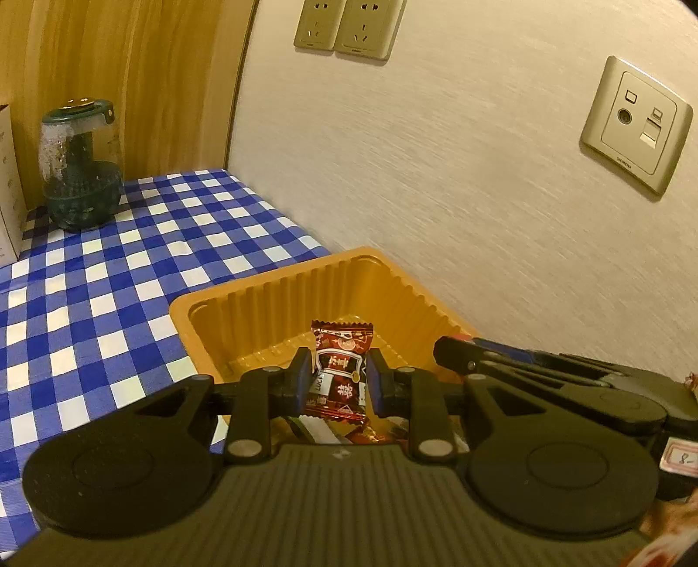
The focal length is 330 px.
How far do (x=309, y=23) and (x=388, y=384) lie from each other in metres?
0.443

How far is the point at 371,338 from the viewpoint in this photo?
0.521 ft

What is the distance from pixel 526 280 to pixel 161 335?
334 mm

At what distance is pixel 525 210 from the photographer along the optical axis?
0.806ft

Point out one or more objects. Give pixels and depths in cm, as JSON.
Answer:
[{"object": "counter", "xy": [110, 279], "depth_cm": 29.0}, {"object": "upright red candy", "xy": [337, 371], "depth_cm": 14.7}, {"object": "ribbed yellow tray", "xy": [279, 297], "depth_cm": 27.1}]

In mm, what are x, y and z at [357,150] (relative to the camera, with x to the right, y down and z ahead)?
(21, -146, 358)

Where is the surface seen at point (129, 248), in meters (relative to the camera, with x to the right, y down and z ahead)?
(-0.254, -0.033, 0.335)

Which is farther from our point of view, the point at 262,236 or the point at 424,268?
the point at 262,236

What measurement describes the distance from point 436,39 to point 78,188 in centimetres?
43.4

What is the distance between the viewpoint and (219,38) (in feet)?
1.313

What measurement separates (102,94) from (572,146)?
1.890 feet

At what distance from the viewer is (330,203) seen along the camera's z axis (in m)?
0.412

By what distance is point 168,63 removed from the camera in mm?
374

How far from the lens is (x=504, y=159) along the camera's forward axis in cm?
24.5

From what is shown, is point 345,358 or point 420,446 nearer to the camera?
point 420,446

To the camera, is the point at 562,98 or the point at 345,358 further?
the point at 562,98

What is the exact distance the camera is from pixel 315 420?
0.212 meters

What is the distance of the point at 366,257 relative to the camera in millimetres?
325
